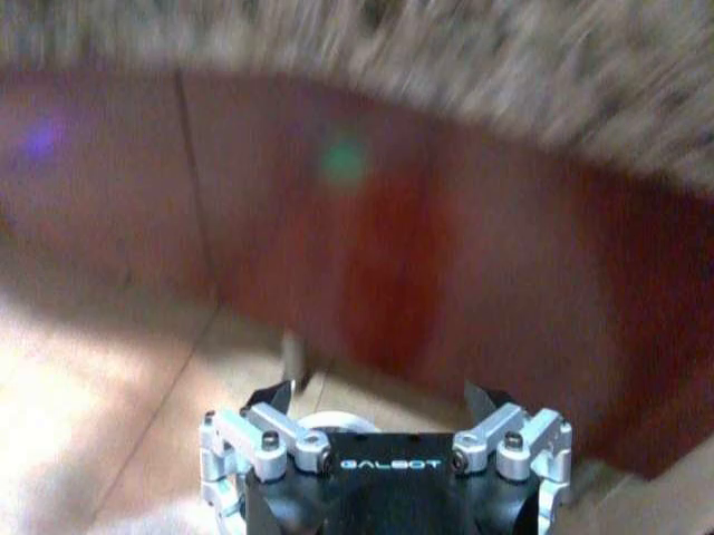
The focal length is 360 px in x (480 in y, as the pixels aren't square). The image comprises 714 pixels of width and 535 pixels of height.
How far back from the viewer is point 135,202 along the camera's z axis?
56.0 cm

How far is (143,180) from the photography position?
0.529m
